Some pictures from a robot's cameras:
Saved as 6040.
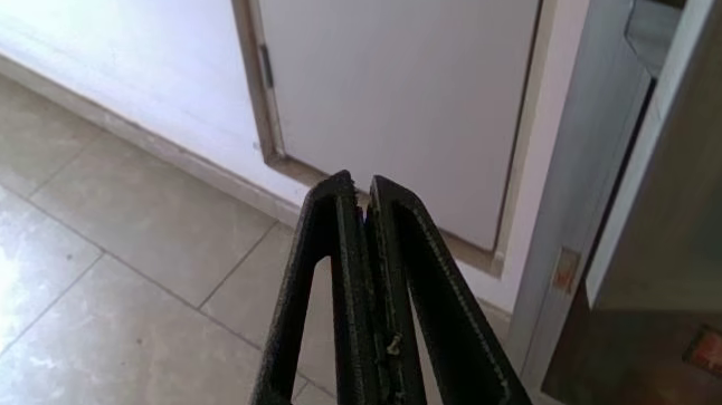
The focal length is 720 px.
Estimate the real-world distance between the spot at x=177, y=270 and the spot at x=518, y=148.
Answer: 0.84 meters
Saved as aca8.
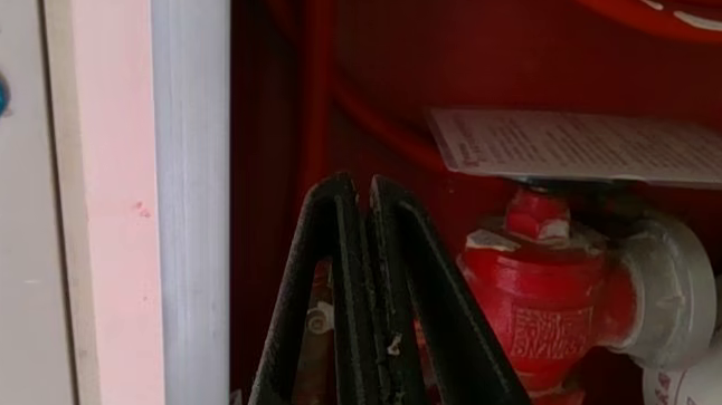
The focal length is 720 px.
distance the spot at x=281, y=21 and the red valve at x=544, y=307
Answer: 0.25 meters
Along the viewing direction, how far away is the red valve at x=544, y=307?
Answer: 0.48 meters
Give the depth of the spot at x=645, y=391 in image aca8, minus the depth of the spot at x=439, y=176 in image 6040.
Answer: -0.74 meters
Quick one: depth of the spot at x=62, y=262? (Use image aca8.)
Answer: 0.62 meters
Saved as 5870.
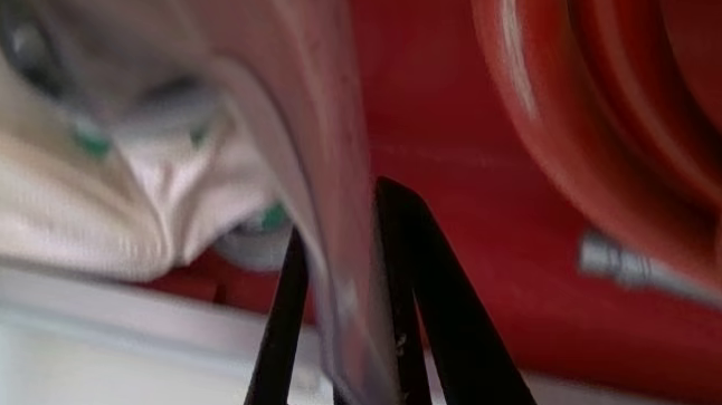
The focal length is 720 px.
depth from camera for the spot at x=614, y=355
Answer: 0.48 meters
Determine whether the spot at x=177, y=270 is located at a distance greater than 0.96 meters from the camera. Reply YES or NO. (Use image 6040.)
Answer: YES
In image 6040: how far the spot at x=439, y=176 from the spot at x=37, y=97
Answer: 1.29 meters
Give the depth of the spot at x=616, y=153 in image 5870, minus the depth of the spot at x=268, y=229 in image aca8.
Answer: -0.35 meters
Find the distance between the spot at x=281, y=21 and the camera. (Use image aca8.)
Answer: 0.48 meters
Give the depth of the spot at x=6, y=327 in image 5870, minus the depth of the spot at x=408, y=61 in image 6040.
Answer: -0.71 meters
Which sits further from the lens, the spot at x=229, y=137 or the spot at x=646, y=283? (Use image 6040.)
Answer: The spot at x=229, y=137
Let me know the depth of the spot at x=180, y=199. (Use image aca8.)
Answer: 0.38 meters
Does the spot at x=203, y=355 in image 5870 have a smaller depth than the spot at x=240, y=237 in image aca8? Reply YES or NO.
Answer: YES
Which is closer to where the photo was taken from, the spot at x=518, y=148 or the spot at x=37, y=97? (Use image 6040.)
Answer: The spot at x=518, y=148
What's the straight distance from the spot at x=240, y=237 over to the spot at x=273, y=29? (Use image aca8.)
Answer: 0.15 meters
